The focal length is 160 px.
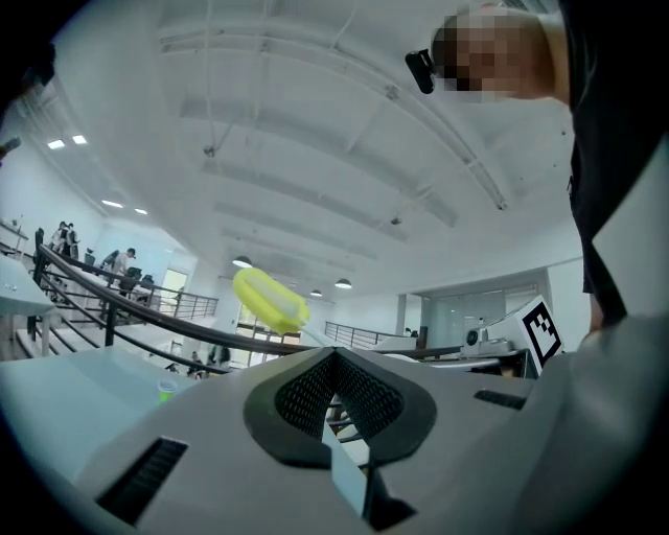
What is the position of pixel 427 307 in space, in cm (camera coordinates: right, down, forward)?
(312.0, 126.6, 466.5)

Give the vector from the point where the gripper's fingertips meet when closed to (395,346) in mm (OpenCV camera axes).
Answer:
(1306, 1544, 2839)

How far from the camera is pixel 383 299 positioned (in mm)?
4858

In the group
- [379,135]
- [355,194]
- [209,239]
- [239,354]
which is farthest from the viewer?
[239,354]

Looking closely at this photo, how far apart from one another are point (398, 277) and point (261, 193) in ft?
14.01

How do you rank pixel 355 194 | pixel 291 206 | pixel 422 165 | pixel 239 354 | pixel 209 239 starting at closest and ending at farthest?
pixel 422 165, pixel 355 194, pixel 291 206, pixel 209 239, pixel 239 354

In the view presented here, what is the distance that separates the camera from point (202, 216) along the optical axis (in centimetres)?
338.7

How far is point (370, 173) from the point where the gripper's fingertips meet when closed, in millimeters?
2822

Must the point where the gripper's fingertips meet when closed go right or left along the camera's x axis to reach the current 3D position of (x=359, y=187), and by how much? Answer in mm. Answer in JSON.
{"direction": "right", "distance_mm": 531}

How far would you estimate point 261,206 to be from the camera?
3.76 meters

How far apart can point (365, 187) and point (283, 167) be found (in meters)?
1.65

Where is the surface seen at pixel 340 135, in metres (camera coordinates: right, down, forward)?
(0.122, -2.009, 1.941)

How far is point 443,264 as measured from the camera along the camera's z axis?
10.416 feet

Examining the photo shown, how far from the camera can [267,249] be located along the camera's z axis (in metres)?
5.39

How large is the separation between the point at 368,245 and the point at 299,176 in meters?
2.82

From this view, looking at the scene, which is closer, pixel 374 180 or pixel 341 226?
pixel 374 180

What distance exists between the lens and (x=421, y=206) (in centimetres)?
274.8

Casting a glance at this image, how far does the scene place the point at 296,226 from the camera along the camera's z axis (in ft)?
14.48

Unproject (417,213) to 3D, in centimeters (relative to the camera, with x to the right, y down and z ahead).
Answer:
(192.3, -125.7, 319.3)

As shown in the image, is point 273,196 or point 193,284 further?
point 193,284

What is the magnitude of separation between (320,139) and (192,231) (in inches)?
147.92

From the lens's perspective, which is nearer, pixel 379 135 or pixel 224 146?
pixel 379 135

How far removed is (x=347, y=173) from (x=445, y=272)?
9.665ft

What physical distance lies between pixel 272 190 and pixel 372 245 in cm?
316.8

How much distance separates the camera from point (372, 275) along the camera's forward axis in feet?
17.89

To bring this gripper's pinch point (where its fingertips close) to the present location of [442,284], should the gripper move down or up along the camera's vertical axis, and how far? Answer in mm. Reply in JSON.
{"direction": "down", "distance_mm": 291}

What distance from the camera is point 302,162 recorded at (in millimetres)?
2541
